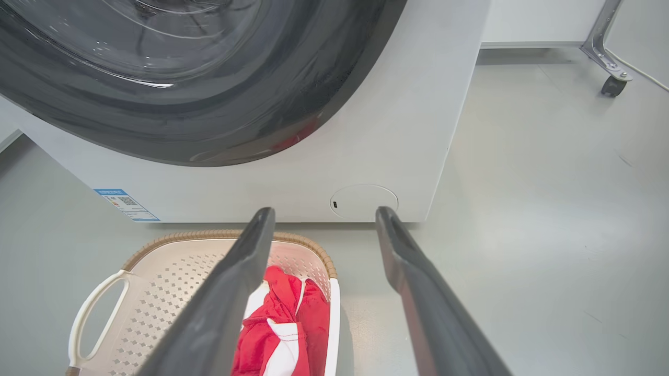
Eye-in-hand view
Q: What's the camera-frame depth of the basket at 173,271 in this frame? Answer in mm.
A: About 373 millimeters.
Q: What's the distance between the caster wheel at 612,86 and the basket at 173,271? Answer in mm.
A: About 1099 millimeters.
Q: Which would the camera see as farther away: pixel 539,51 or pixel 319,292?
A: Pixel 539,51.
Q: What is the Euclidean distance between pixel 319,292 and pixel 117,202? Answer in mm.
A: About 417 millimeters.
